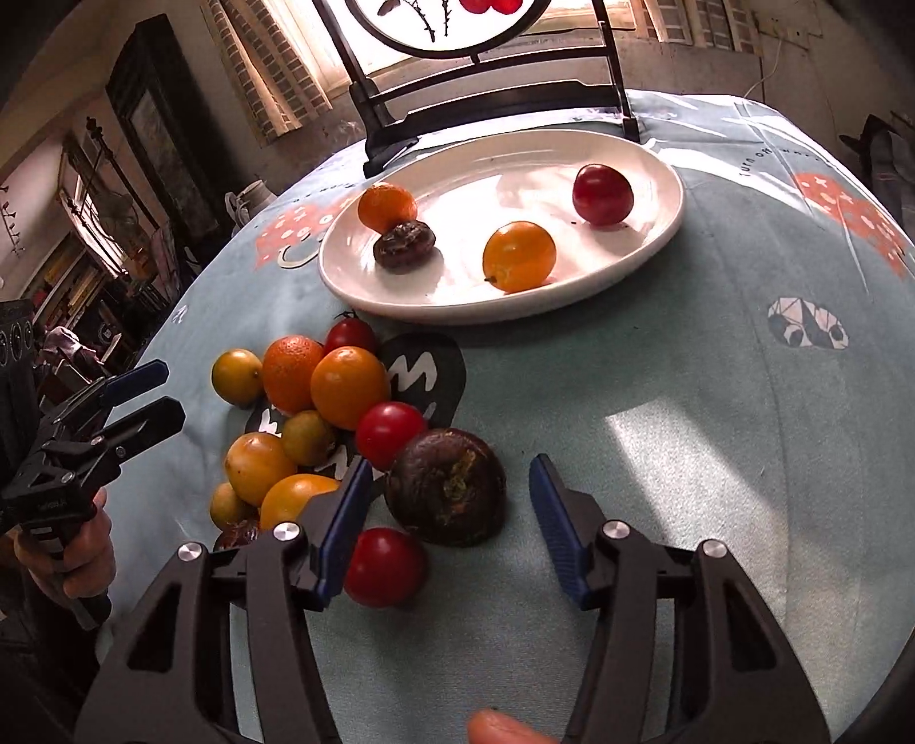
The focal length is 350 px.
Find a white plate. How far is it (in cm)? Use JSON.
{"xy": [658, 240], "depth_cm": 13.1}
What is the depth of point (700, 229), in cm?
16.2
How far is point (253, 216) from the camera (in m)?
0.88
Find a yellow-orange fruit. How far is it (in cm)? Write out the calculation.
Position in the image: (519, 256)
Edge pixels: (487, 241), (550, 273)
Size in pixels = √((550 - 487)² + (273 - 241)²) = 71 px
True size ≈ 3.4 cm
Depth = focal length · true size / size in pixels = 350 · 3.4 / 71 = 16.8 cm
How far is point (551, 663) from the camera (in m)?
0.08
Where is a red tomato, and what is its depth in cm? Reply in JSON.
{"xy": [385, 566], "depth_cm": 10.2}
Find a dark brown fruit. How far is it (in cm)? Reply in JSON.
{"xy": [446, 486], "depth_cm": 11.0}
